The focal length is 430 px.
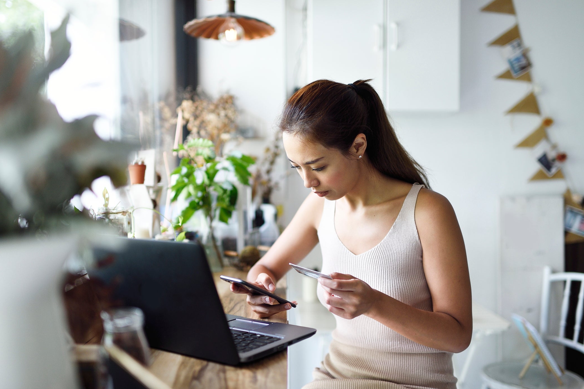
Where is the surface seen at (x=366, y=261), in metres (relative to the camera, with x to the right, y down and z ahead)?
(0.21, 0.19, 1.19)

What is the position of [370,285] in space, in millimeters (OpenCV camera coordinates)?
(218, 252, 1188)

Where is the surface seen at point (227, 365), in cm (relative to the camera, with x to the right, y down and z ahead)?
(-11, 30, 74)

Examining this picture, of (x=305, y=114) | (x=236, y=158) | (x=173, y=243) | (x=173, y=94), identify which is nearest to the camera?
(x=173, y=243)

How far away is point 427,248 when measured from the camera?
3.63ft

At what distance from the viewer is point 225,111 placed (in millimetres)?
2154

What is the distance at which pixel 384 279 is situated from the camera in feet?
3.80

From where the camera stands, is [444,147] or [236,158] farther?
[444,147]

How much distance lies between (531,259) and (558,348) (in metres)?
0.56

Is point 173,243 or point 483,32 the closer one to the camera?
point 173,243

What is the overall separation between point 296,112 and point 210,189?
27.8 inches

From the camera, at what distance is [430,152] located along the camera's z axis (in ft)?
7.74

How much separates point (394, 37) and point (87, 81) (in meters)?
1.42

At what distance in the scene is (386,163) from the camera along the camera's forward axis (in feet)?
4.12

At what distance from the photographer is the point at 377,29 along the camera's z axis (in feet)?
6.70

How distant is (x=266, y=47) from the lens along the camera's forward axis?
2.30 m

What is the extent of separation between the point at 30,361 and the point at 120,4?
1.49 meters

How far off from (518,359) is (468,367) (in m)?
0.32

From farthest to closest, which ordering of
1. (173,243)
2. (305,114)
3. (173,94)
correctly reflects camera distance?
(173,94) → (305,114) → (173,243)

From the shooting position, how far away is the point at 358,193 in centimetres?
127

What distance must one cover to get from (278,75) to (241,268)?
114 centimetres

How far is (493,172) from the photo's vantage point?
240 cm

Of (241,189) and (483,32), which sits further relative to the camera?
(483,32)
